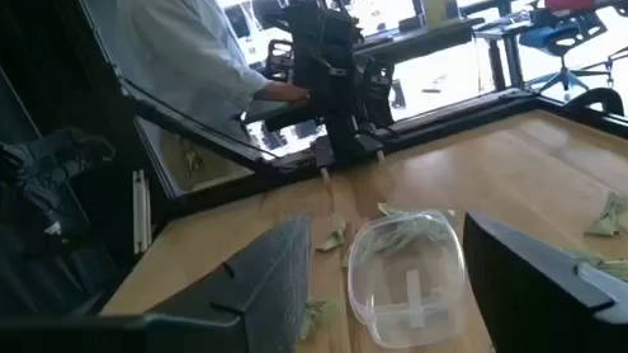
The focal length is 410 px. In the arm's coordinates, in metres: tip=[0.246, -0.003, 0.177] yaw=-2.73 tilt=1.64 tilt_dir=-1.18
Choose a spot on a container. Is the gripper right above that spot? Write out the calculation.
Container: at (406, 262)
Where the gripper would land: below the image
Gap right in the image: about -0.008 m
Gap up in the image: about 0.276 m
Image right, in the arm's axes = (cos(yaw), sin(yaw)) = (cos(-2.73), sin(-2.73)) = (-0.916, -0.400)
Image up, in the arm's axes = (-sin(yaw), cos(yaw)) = (0.400, -0.916)
Move = gap right * image right + gap up * image up = -0.008 * (-0.916, -0.400) + 0.276 * (0.400, -0.916) = (0.118, -0.250) m
Goal = tip + move = (0.246, -0.003) + (0.118, -0.250) = (0.364, -0.253) m
Distance to move = sqrt(0.118^2 + (-0.250)^2) = 0.276 m
Lined up (within 0.02 m)? 0.276 >= 0.02, so no
